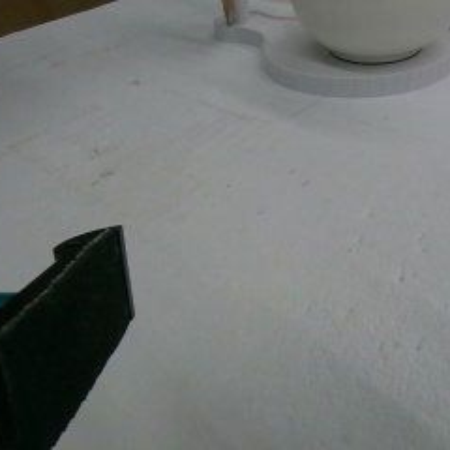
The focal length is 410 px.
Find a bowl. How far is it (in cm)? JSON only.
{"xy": [374, 32], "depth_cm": 27.7}
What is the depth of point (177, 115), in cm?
30.8
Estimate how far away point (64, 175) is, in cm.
26.1
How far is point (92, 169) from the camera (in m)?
0.26
